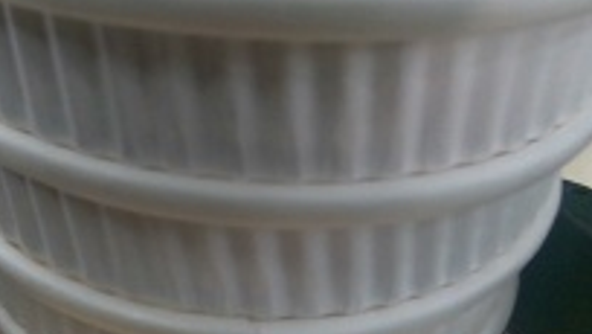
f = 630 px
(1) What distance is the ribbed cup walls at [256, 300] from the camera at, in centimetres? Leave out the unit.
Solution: 5.4
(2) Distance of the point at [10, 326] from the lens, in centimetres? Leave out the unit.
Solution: 6.6
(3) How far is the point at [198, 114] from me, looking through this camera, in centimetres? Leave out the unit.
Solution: 4.4
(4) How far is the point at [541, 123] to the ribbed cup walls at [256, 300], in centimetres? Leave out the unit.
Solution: 2.7
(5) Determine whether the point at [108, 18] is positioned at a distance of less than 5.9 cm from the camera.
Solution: Yes.
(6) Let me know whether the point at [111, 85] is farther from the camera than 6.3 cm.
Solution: No.
